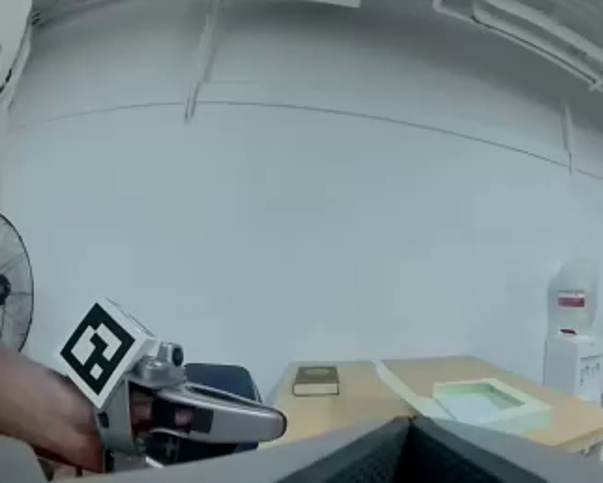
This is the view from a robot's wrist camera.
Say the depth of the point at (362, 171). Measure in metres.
I'd estimate 1.55m.
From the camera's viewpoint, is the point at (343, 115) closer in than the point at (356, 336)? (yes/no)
no
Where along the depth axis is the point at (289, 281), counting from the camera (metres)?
Around 1.47m.
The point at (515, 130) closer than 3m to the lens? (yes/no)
yes
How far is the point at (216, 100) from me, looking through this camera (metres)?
1.69m from the camera.
